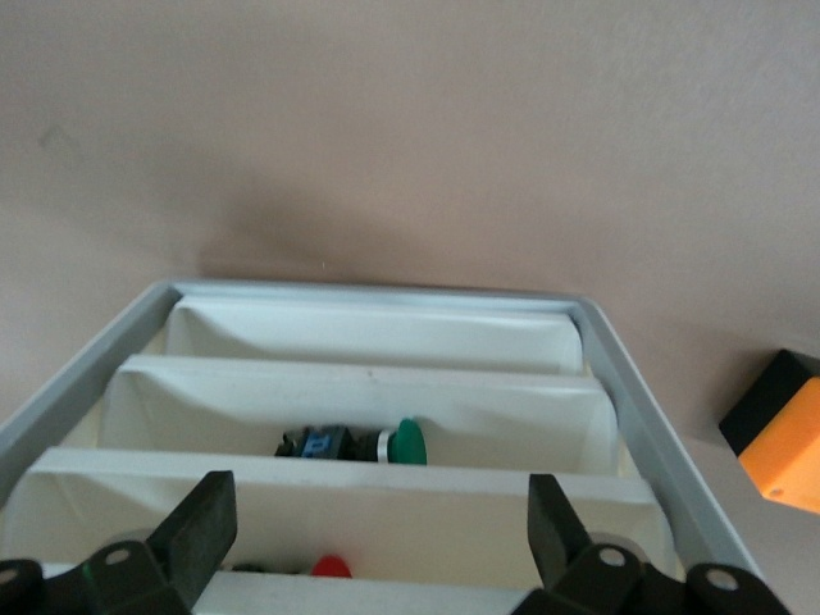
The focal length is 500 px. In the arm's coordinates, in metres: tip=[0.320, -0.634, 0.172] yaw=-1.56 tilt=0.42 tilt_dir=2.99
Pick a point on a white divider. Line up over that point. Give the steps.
White divider: at (482, 419)
Going straight down, the gripper lands at: (416, 275)
Error right in the image ≈ 0.040 m
Error up in the image ≈ -0.042 m
Image right, in the arm's axes = (cos(yaw), sin(yaw)) = (cos(-1.56), sin(-1.56)) = (0.011, -1.000)
Image up, in the arm's axes = (-sin(yaw), cos(yaw)) = (1.000, 0.011)
Move = error right · image right + error up · image up = 0.040 · (0.011, -1.000) + (-0.042) · (1.000, 0.011) = (-0.042, -0.040) m
Goal = tip + move = (0.320, -0.634) + (-0.042, -0.040) = (0.278, -0.674) m
Distance to move = √((-0.042)² + (-0.040)²) = 0.058 m
Lined up to begin with (within 0.02 m)? 0.058 ≥ 0.02, so no
